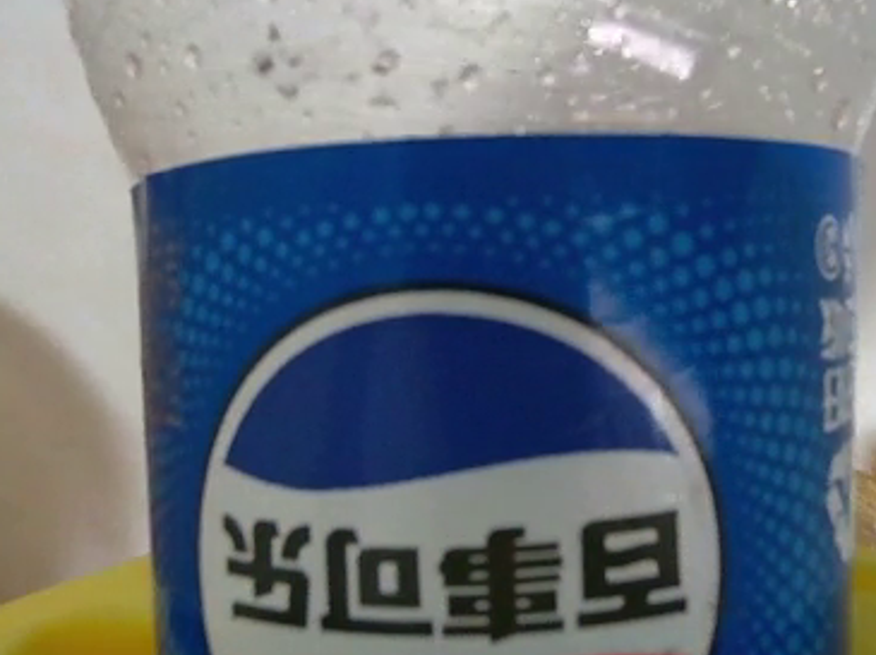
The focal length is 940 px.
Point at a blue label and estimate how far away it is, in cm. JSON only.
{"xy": [502, 401], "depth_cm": 5.1}
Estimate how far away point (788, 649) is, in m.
0.055
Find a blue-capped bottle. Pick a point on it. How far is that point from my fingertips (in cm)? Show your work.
Where the fingertips would meet: pixel (531, 576), depth ≈ 9.5 cm
Blue-capped bottle: pixel (486, 17), depth ≈ 6.1 cm
Forward = object depth - fingertip depth = 6.1 - 9.5 = -3.4 cm
Right of the fingertips ≈ -0.3 cm
Down from the fingertips ≈ -4.7 cm
Total distance = sqrt(forward^2 + right^2 + down^2) = sqrt((-3.4)^2 + (-0.3)^2 + (-4.7)^2) = 5.8 cm
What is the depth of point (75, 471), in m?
0.285
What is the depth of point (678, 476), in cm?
5.2
